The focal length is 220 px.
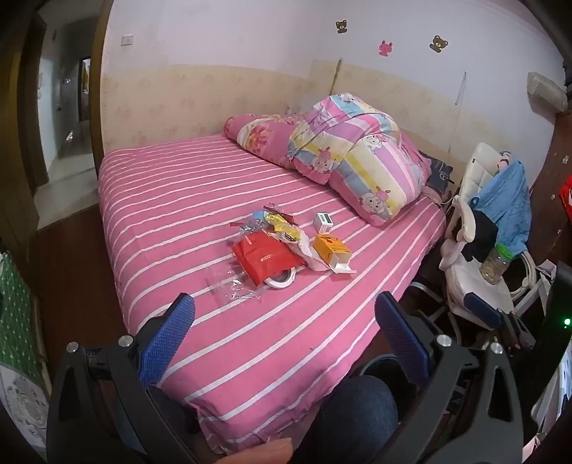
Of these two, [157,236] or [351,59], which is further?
[351,59]

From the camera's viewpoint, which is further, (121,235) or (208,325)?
(121,235)

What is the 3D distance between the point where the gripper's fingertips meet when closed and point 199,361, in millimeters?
335

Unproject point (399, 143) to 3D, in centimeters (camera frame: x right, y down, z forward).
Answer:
(61.4, -47.3, 98.3)

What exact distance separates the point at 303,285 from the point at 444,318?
3.771ft

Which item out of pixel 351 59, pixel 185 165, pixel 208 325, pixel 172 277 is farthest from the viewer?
pixel 351 59

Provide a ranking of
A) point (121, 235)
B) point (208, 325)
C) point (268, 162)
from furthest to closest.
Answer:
point (268, 162) → point (121, 235) → point (208, 325)

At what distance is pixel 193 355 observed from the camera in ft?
1.137

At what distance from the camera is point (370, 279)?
60.8 centimetres

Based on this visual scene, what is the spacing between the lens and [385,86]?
151.2cm

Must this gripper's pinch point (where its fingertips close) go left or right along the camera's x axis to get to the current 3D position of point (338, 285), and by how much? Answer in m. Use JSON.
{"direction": "right", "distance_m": 0.146}

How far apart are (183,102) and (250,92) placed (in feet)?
2.117

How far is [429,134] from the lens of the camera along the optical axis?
141.6 centimetres

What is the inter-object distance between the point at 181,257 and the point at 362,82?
2137mm

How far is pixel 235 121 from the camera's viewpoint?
1269mm

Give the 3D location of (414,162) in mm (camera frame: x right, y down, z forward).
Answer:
(772, -412, 1091)

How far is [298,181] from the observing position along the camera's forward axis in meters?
1.010

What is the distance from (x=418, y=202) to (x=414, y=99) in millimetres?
1036

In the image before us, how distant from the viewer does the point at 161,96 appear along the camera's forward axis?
3.941 ft

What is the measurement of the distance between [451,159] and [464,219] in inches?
40.74

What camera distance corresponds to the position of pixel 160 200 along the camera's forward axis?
69.6cm

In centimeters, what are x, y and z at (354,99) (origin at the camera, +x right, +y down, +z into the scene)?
(31.7, -59.8, 82.5)

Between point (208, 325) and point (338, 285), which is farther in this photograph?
point (338, 285)

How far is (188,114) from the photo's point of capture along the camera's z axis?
4.777 ft

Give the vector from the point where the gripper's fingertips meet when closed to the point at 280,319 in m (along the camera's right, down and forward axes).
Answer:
(-0.007, 0.156, 0.325)

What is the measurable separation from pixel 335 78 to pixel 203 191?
1946 mm

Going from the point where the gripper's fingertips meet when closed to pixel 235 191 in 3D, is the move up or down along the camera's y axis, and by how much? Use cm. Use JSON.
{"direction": "up", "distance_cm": 19.6}
